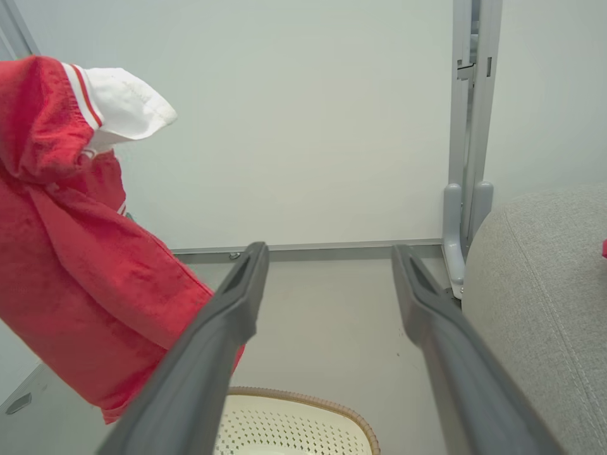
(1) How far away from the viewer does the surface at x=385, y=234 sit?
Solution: Roughly 86.9cm.
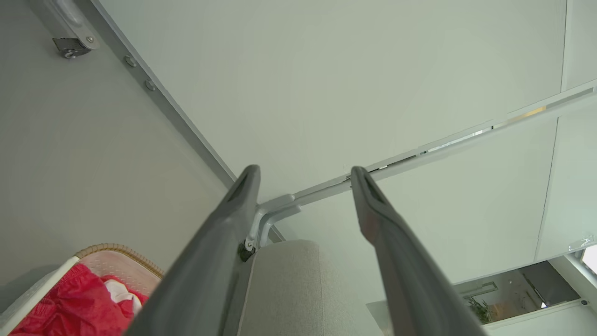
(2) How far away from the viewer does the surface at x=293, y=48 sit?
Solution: Roughly 67.5cm.
